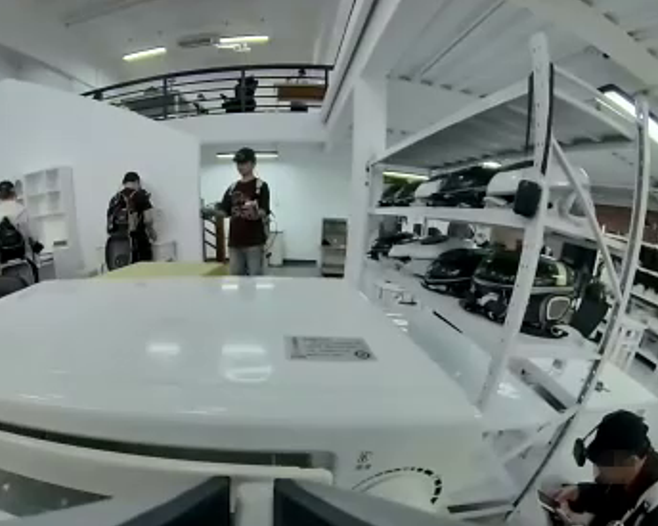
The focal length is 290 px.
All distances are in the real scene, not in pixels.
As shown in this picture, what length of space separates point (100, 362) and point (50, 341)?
59 millimetres

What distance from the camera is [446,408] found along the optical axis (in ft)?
0.38

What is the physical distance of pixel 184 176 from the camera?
330.2 cm

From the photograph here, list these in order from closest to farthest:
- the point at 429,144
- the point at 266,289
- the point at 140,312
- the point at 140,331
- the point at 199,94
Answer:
the point at 140,331 → the point at 140,312 → the point at 266,289 → the point at 429,144 → the point at 199,94

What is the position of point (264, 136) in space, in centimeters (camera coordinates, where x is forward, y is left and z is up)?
(466.0, 95.4, 208.0)

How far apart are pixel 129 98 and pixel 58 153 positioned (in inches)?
87.08

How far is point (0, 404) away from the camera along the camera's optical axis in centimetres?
6.8

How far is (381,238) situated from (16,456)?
2.52m

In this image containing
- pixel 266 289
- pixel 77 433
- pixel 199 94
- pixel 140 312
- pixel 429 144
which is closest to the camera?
pixel 77 433

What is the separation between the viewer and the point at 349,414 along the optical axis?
10.4 centimetres

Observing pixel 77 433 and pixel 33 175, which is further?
pixel 33 175

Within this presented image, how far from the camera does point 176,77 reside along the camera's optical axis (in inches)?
176.96

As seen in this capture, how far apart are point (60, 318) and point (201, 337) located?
0.13 meters

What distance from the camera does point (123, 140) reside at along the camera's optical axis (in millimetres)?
3063

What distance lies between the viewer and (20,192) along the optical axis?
9.070 ft

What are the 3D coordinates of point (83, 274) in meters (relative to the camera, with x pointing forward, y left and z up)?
(3.144, 3.343, 0.023)

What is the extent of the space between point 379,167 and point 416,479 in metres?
2.69

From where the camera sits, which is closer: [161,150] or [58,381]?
[58,381]

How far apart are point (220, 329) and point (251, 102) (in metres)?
5.69

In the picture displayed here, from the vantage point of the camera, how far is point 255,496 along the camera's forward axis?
80 millimetres

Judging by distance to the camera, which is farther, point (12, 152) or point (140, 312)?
point (12, 152)

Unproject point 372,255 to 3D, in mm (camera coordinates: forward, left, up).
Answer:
(2474, -354, 67)

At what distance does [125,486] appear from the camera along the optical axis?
2.85 inches
